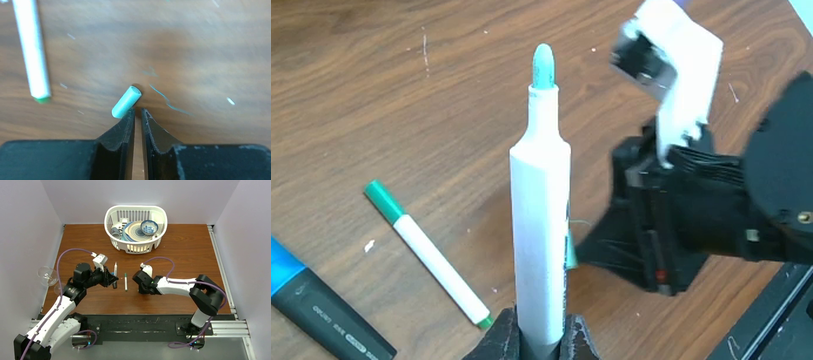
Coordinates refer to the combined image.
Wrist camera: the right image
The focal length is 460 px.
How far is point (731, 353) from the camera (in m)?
0.410
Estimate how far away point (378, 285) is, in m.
0.291
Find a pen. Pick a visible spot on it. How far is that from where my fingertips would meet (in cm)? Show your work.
Where the fingertips would meet: pixel (543, 321), depth ≈ 14.8 cm
Pen: pixel (539, 220), depth ≈ 9.6 cm
Forward = object depth - fingertip depth = 9.6 - 14.8 = -5.2 cm
Right of the fingertips ≈ 0.2 cm
Down from the fingertips ≈ -3.0 cm
Total distance = √(forward² + right² + down²) = √((-5.2)² + 0.2² + (-3.0)²) = 6.0 cm
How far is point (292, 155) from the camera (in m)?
0.288
